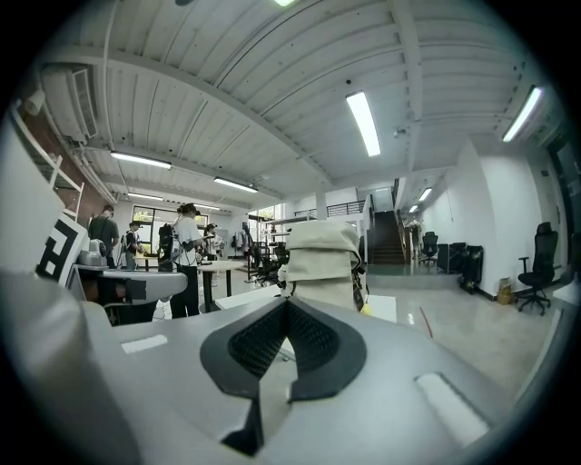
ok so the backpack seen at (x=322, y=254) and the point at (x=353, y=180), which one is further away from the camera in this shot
My answer is the point at (x=353, y=180).

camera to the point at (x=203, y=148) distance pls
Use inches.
It's about 83.8 in away.

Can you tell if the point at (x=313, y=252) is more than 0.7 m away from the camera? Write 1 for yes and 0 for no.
0

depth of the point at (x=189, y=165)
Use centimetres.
Estimated at 242.7 cm.

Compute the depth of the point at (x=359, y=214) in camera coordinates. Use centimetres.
It's 460.3 cm away.

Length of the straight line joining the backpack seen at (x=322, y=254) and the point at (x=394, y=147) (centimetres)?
It comes to 307.6 cm.

